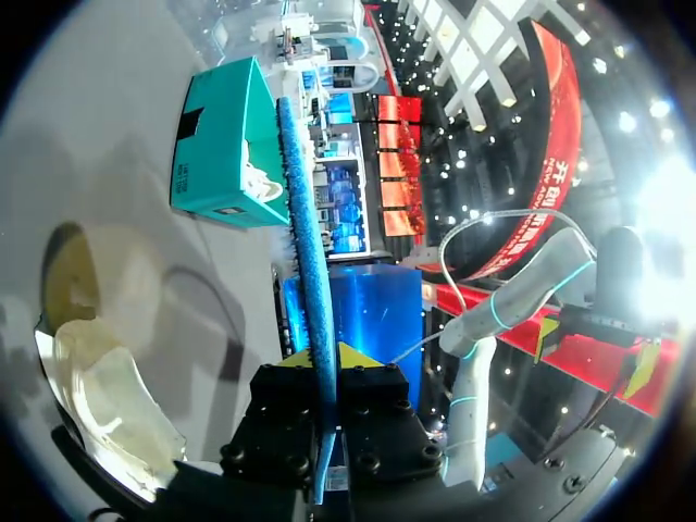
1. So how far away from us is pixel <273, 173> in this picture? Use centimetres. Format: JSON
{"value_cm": 64.7}
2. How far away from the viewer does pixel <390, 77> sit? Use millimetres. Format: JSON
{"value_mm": 5846}
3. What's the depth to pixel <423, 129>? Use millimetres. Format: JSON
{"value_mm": 6570}
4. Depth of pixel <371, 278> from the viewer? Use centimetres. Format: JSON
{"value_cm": 225.1}
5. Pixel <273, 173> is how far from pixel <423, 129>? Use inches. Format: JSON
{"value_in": 309.0}
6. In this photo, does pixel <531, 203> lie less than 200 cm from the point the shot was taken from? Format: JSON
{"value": false}
